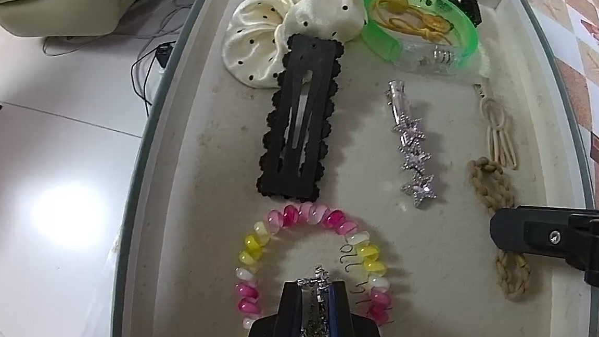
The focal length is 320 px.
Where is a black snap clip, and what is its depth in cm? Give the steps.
Pixel: (300, 124)
Edge pixels: (269, 113), (330, 122)
Size in pixels = √((330 - 269)² + (122 - 113)²) = 62 px
Actual size ≈ 2.8 cm
Distance = focal length × actual size / size in pixels = 320 × 2.8 / 62 = 14.5 cm
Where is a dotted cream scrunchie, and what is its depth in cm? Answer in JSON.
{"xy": [292, 10], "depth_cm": 13.2}
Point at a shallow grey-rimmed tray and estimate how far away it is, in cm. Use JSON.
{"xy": [147, 166], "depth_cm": 11.3}
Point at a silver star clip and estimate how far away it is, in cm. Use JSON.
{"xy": [412, 150], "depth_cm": 14.2}
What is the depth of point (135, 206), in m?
0.107
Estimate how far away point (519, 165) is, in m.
0.155
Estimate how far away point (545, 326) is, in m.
0.133
